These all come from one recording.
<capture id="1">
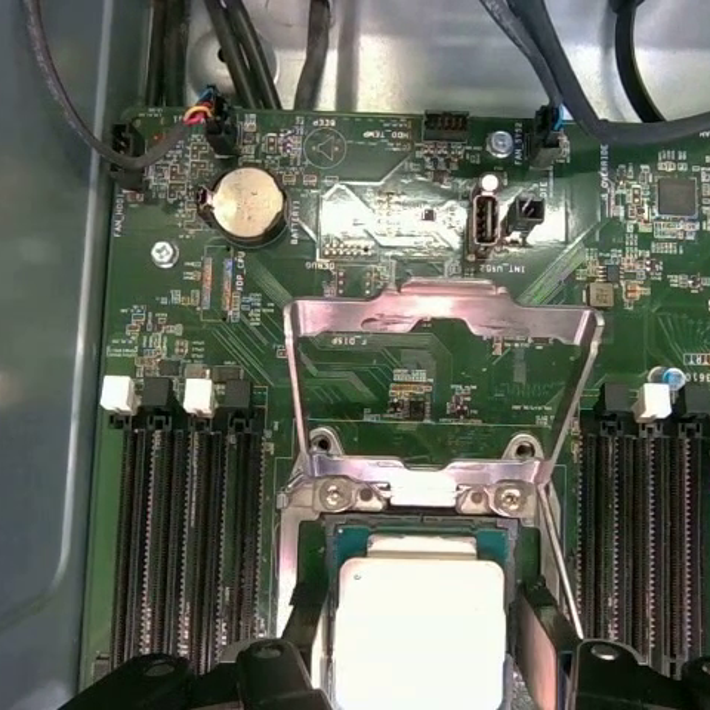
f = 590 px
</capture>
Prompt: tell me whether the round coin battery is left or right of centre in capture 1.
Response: left

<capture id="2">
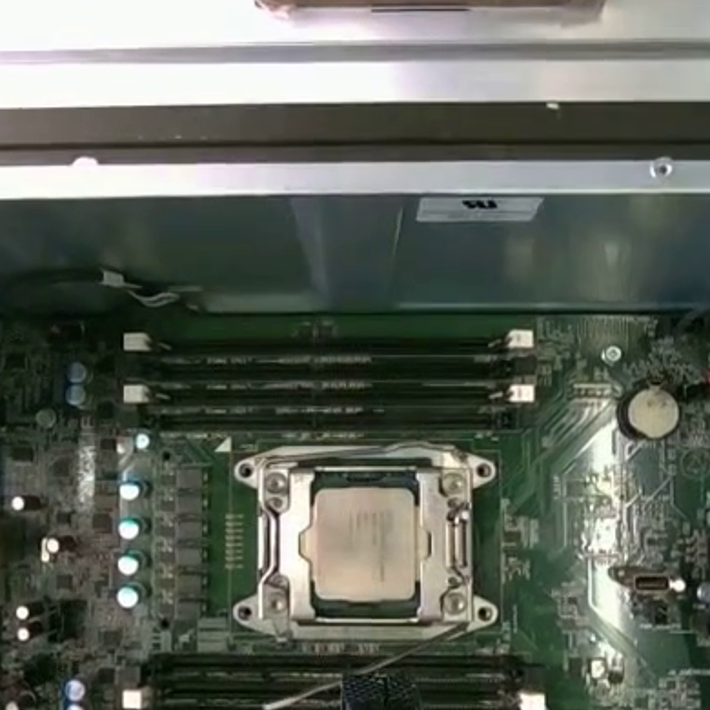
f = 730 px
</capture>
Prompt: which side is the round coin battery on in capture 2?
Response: right

